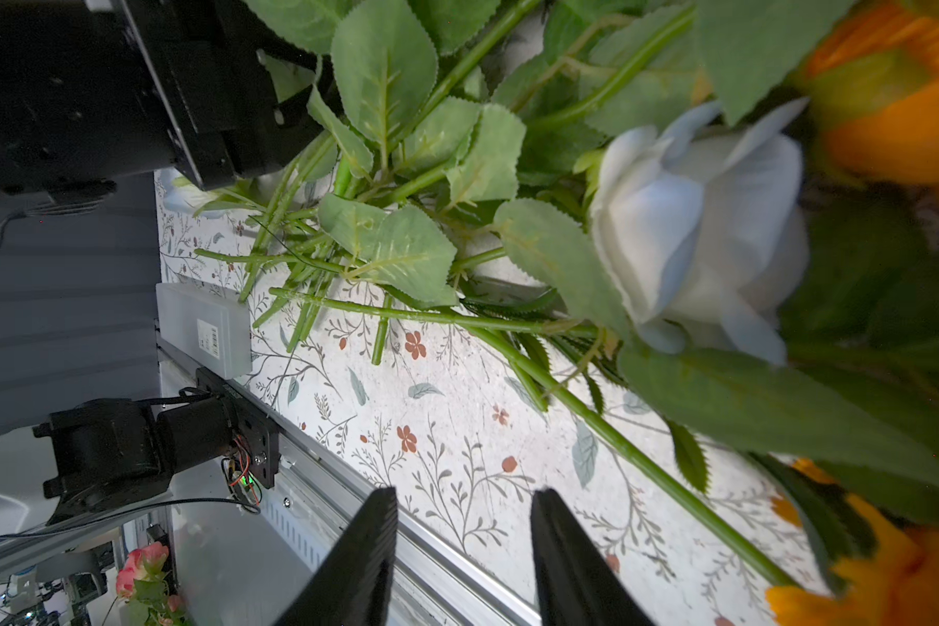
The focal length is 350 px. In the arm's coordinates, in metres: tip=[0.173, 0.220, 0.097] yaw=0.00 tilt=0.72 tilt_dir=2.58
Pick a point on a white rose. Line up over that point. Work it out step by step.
White rose: at (696, 218)
Going straight down, the gripper lands at: (570, 415)
Gap right in the image ≈ 0.046 m
Gap up in the image ≈ 0.071 m
Image right, in the arm's axes = (cos(yaw), sin(yaw)) = (cos(0.00), sin(0.00)) = (1.000, 0.000)
Image up, in the arm's axes = (-sin(yaw), cos(yaw)) = (0.000, 1.000)
Move = gap right · image right + gap up · image up = 0.046 · (1.000, 0.000) + 0.071 · (0.000, 1.000) = (0.046, 0.071) m
Target = tip + move = (0.173, 0.220) + (0.046, 0.071) = (0.219, 0.291) m
Distance to move = √(0.046² + 0.071²) = 0.085 m
Lined up before the move (within 0.02 m)? 0.085 ≥ 0.02, so no
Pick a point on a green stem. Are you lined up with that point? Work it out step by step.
Green stem: at (675, 29)
Going straight down, the gripper lands at: (570, 415)
Gap right in the image ≈ 0.037 m
Gap up in the image ≈ 0.117 m
Image right, in the arm's axes = (cos(yaw), sin(yaw)) = (cos(0.00), sin(0.00)) = (1.000, 0.000)
Image up, in the arm's axes = (-sin(yaw), cos(yaw)) = (0.000, 1.000)
Move = gap right · image right + gap up · image up = 0.037 · (1.000, 0.000) + 0.117 · (0.000, 1.000) = (0.037, 0.117) m
Target = tip + move = (0.173, 0.220) + (0.037, 0.117) = (0.210, 0.337) m
Distance to move = √(0.037² + 0.117²) = 0.123 m
Lined up (within 0.02 m)? 0.123 ≥ 0.02, so no
